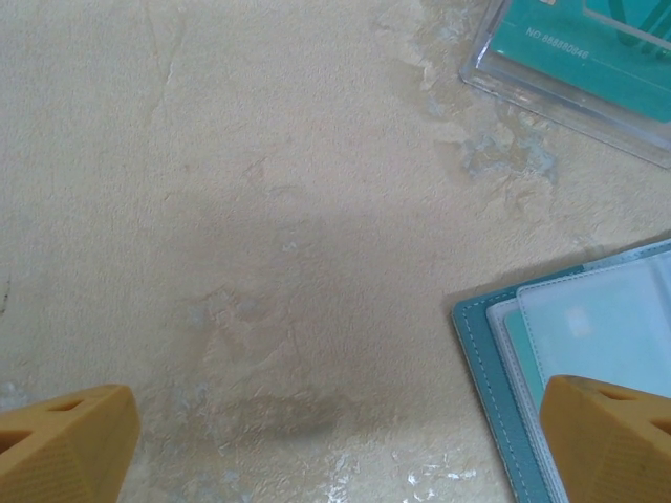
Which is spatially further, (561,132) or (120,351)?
(561,132)

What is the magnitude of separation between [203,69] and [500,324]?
164 mm

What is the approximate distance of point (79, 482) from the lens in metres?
0.08

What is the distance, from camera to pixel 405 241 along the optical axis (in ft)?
0.55

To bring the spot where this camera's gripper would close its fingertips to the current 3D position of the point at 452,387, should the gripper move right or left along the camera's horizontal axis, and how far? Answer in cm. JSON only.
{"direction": "right", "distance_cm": 4.6}

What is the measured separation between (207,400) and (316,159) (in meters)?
0.10

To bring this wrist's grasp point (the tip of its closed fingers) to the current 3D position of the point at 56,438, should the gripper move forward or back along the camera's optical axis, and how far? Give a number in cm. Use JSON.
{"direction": "back", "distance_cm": 2.4}

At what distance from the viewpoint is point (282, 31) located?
18.6 cm

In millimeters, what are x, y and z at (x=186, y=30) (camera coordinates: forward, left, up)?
(184, 66, 99)

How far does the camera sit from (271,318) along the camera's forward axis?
6.22 inches

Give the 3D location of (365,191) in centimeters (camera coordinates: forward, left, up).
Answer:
(17.2, -1.4, 2.4)

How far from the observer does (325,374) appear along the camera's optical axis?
155 millimetres

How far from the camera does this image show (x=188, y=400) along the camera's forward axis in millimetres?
150

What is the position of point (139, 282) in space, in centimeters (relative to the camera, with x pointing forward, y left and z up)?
(15.8, 7.4, -1.3)

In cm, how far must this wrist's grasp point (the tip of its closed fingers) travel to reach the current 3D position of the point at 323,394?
6.3

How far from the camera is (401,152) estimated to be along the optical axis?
0.578 ft

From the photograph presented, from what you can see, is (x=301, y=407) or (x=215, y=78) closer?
(x=301, y=407)

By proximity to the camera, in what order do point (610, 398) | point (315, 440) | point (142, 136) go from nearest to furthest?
1. point (610, 398)
2. point (315, 440)
3. point (142, 136)

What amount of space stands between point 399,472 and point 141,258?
0.418ft

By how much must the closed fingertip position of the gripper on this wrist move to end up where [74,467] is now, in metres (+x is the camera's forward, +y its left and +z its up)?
(-0.019, 0.048, -0.006)

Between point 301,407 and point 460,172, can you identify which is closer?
point 301,407

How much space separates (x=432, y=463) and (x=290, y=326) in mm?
73

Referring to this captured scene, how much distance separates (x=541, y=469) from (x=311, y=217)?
127 mm

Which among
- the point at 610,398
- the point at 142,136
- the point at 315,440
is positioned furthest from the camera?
the point at 142,136

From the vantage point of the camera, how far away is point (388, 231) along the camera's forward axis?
0.17m

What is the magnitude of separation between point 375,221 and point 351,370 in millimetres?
60

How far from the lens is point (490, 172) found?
177 millimetres
